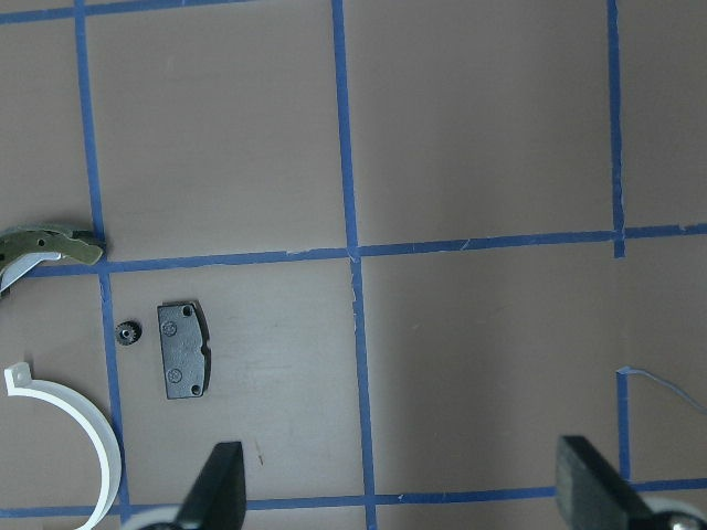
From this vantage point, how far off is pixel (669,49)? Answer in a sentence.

Measured from the camera, pixel (669,49) is 454 millimeters away.

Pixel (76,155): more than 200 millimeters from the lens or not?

yep

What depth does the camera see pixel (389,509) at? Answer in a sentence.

The camera sees pixel (389,509) at a depth of 492 millimeters.

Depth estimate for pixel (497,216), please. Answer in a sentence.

Relative to the camera, pixel (497,216) sits at a depth of 469 millimeters.

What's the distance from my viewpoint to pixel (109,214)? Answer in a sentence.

Seen from the camera, pixel (109,214) lies at a depth of 482 millimeters.

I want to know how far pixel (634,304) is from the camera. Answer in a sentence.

Pixel (634,304) lies at roughly 470 millimeters from the camera.

